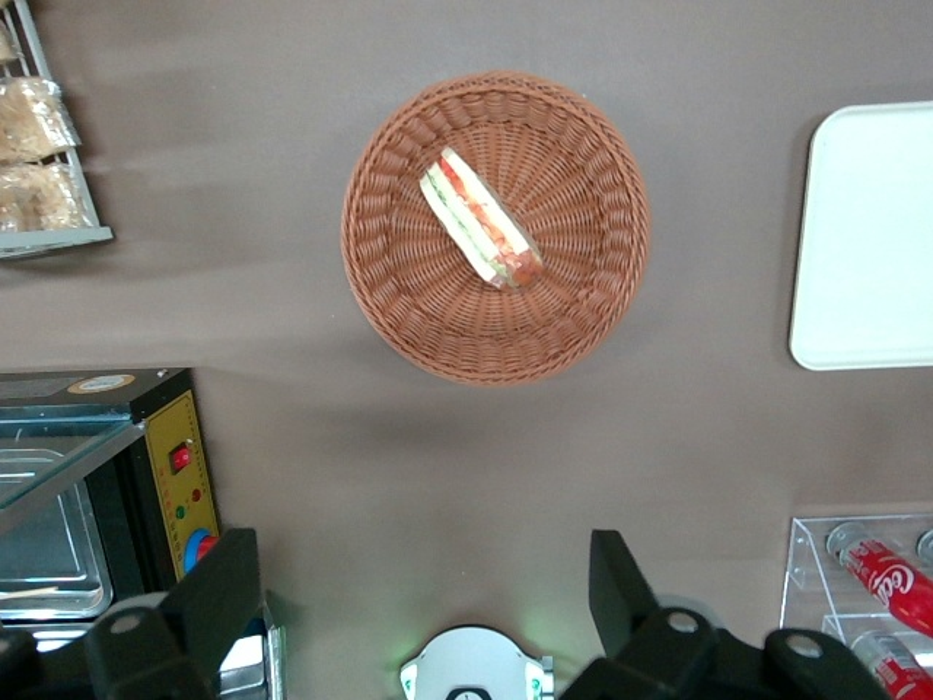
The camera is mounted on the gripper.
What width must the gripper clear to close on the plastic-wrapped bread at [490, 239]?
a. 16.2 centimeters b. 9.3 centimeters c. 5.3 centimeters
c. 5.3 centimeters
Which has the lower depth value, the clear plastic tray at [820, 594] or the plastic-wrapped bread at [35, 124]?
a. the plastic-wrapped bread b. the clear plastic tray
a. the plastic-wrapped bread
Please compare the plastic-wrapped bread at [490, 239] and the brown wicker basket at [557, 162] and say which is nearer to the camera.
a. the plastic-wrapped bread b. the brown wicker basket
a. the plastic-wrapped bread
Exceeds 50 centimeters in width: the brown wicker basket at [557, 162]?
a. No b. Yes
a. No
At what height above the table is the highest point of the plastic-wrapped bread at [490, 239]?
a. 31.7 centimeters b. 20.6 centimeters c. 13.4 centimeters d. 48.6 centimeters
c. 13.4 centimeters
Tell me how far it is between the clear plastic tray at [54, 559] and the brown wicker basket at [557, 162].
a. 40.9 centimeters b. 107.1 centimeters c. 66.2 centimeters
c. 66.2 centimeters
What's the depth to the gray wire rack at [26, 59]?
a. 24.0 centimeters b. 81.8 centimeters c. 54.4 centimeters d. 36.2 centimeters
c. 54.4 centimeters
